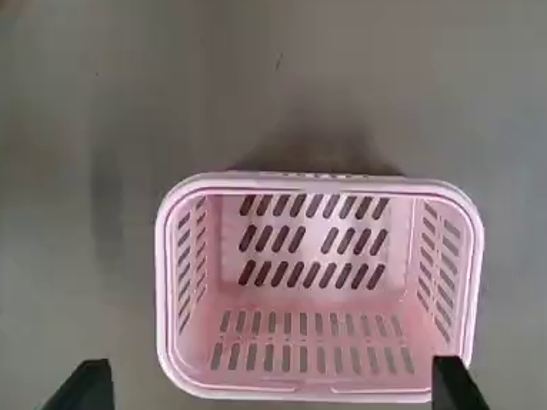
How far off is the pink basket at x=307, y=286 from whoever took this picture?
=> around 24.8 inches
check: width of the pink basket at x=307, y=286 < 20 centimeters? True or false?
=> false
